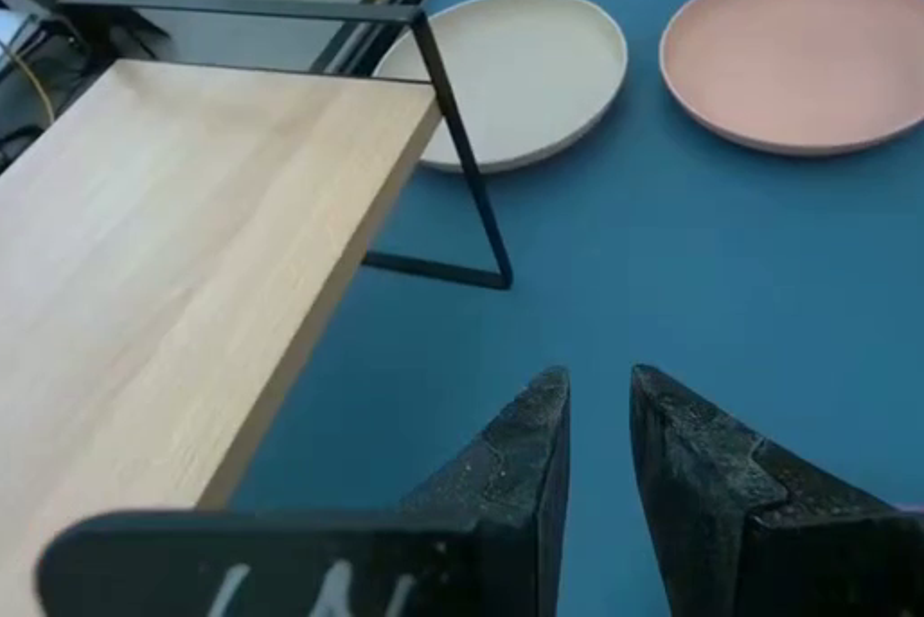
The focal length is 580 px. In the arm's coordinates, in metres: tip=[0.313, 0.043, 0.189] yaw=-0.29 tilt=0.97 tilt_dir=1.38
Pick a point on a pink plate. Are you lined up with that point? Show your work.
Pink plate: at (813, 56)
Spot straight below the gripper: (631, 583)
Gap right in the picture ≈ 0.161 m
Gap up in the picture ≈ 0.338 m
Picture right, in the arm's axes = (cos(yaw), sin(yaw)) = (cos(-0.29), sin(-0.29)) = (0.958, -0.286)
Picture up, in the arm's axes = (-sin(yaw), cos(yaw)) = (0.286, 0.958)
Move = gap right * picture right + gap up * picture up = 0.161 * (0.958, -0.286) + 0.338 * (0.286, 0.958) = (0.251, 0.278) m
New position = tip + move = (0.313, 0.043) + (0.251, 0.278) = (0.564, 0.321) m
Length of the move = sqrt(0.251^2 + 0.278^2) = 0.375 m
Lined up (within 0.02 m)? 0.375 >= 0.02, so no
